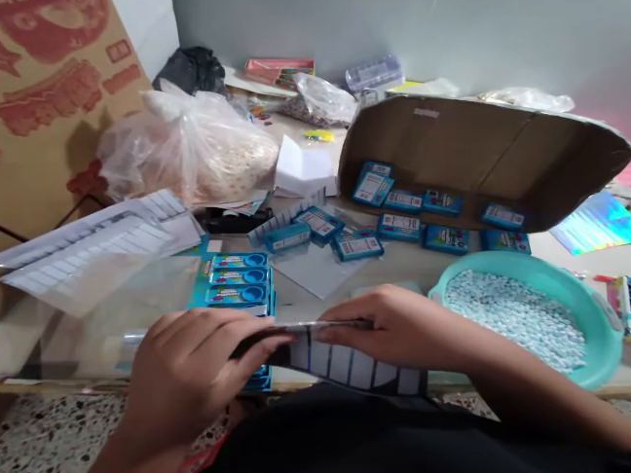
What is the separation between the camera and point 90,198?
0.68 meters

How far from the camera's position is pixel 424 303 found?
0.766ft

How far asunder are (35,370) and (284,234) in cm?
51.2

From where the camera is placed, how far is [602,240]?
31.50 inches

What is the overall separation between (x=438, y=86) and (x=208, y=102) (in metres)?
0.78

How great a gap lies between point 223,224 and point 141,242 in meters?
0.17

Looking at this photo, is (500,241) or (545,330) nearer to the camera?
(545,330)

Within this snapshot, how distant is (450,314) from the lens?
0.759 feet

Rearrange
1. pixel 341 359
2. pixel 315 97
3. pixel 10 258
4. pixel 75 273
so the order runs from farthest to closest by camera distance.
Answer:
pixel 315 97 → pixel 75 273 → pixel 10 258 → pixel 341 359

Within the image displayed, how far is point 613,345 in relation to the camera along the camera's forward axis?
1.684ft

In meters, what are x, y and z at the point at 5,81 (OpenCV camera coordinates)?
(-0.452, -0.301, 0.455)

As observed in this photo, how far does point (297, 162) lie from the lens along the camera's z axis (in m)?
0.88

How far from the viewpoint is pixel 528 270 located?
0.63 metres

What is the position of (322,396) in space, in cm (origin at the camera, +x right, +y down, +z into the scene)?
(0.7, 20.9, 30.6)

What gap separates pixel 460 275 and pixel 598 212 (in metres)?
0.57

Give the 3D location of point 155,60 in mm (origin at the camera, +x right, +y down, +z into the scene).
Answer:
(-441, -648, 848)

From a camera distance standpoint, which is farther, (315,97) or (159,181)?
(315,97)

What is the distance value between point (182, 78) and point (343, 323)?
992 mm

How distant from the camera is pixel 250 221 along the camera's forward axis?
26.63 inches

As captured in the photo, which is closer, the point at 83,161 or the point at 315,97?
the point at 83,161

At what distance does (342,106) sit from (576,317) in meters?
0.92

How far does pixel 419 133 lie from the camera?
2.400 ft

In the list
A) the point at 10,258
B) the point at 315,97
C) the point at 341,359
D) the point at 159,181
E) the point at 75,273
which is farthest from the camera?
the point at 315,97
